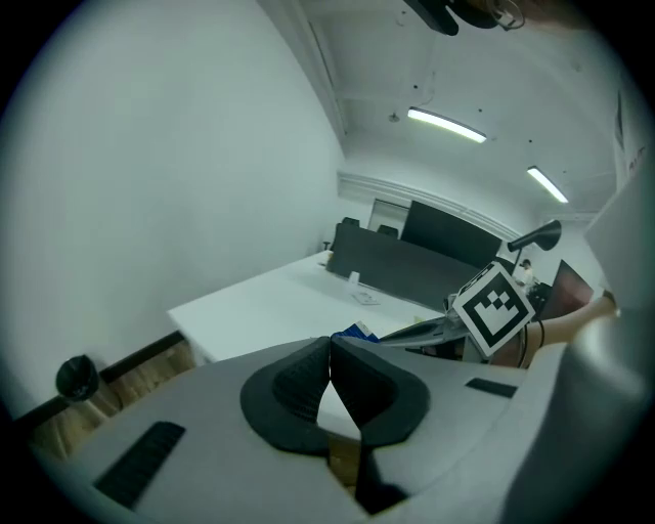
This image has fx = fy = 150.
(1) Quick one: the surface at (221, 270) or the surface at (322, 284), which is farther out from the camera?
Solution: The surface at (221, 270).
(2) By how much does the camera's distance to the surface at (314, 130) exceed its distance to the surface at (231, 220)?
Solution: 0.65 m.
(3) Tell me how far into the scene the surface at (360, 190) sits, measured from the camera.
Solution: 3.40 m.
